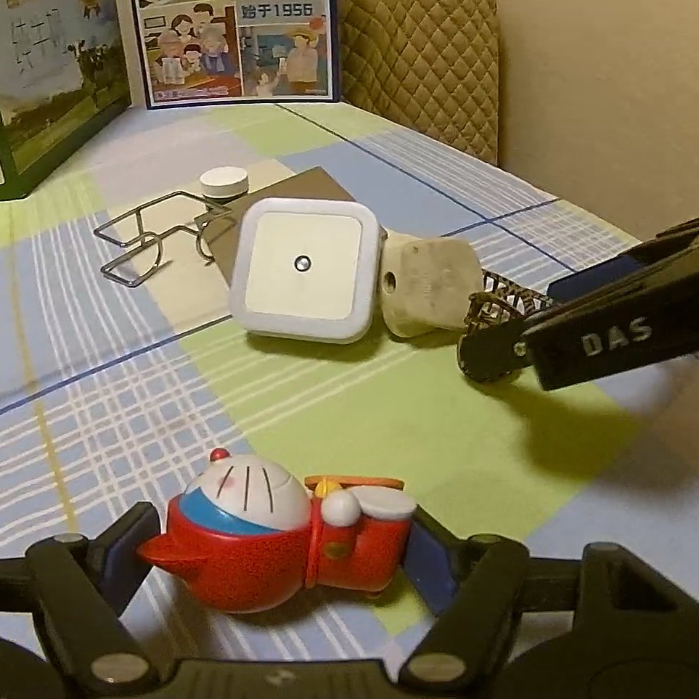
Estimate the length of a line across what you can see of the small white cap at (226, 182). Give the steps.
Physical size ≈ 3.0 cm
Opposite edges: (201, 187), (248, 178)
Size in the image = √((248 − 201)² + (187 − 178)²) = 48 px
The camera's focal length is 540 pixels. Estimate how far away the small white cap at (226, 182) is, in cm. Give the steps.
Depth = focal length × physical size ÷ size in the image = 540 × 3.0 ÷ 48 = 33.8 cm
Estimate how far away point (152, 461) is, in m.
0.21
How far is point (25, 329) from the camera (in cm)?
27.9
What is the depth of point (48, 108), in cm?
42.8
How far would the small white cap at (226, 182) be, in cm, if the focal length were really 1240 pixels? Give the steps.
Depth = focal length × physical size ÷ size in the image = 1240 × 3.0 ÷ 48 = 77.5 cm
